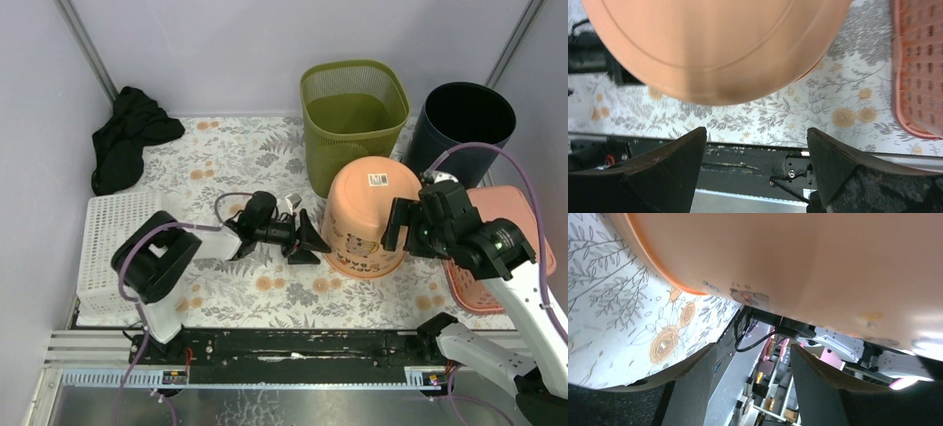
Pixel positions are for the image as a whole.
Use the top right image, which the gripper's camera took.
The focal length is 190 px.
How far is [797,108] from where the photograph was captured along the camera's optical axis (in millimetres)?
367

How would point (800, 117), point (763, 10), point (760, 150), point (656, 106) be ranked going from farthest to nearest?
point (656, 106) > point (760, 150) > point (800, 117) > point (763, 10)

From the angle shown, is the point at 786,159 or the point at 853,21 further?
the point at 786,159

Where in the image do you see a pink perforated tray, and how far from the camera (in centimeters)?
(921, 66), 24.9 centimeters

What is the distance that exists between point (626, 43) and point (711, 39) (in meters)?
0.066

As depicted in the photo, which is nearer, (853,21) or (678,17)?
(678,17)

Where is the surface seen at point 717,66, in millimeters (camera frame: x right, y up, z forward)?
(-27, 28, 129)

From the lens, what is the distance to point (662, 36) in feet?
0.427

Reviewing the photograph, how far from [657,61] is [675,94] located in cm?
2.6

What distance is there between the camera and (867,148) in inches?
13.90

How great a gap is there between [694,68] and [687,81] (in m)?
0.011

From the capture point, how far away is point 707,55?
0.420 ft

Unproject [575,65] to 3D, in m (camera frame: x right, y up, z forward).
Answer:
(-0.252, 0.061, 0.263)

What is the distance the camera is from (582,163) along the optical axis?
0.459 m

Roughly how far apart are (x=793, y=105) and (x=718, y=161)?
0.217m

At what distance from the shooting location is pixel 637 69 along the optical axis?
142mm

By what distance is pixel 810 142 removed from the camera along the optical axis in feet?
0.470

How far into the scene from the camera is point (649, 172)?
0.238 feet
